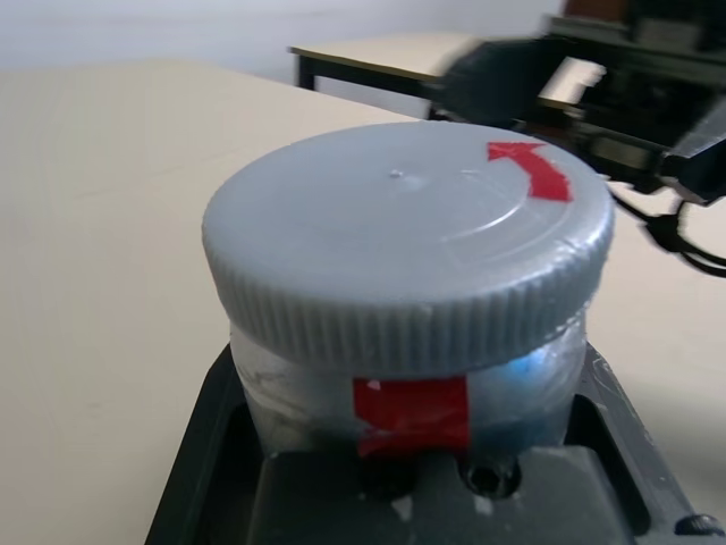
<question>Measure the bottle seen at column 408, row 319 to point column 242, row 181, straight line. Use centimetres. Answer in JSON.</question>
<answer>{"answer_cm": 4.0}</answer>
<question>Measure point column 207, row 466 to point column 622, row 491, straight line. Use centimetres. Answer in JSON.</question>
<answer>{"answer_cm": 6.3}</answer>
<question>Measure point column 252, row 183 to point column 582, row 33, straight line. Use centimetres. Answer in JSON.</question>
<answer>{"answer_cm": 16.2}</answer>
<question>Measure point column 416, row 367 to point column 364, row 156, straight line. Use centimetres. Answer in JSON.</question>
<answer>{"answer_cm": 4.1}</answer>
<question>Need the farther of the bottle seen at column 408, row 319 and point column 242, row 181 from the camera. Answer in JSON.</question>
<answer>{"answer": "point column 242, row 181"}</answer>
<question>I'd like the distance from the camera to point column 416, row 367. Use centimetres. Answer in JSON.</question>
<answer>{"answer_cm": 5.5}</answer>
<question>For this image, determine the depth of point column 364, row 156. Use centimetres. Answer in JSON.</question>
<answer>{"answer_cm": 7.9}</answer>
